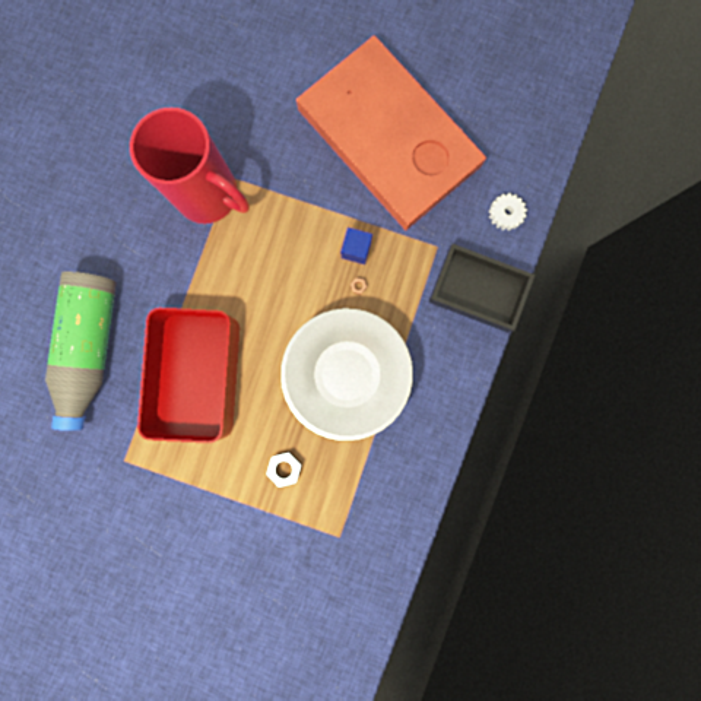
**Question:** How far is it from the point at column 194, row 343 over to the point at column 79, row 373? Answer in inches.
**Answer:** 4.7 inches.

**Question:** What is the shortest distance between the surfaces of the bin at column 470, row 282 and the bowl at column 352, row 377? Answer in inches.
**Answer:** 2.4 inches.

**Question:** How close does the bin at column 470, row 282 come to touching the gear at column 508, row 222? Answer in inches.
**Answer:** 1.8 inches.

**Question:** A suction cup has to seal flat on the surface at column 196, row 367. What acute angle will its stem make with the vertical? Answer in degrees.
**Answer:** 0 degrees.

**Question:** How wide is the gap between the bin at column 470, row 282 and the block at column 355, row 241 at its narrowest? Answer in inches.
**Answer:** 3.3 inches.

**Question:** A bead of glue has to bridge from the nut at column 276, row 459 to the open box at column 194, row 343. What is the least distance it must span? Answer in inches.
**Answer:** 2.2 inches.

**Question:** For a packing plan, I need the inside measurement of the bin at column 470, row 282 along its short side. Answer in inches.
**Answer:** 2.3 inches.

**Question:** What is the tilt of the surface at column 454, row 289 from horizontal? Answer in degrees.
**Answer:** 0 degrees.

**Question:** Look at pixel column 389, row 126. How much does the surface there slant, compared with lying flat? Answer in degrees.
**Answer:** 0 degrees.

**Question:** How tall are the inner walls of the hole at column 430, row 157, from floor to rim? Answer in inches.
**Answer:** 0.3 inches.

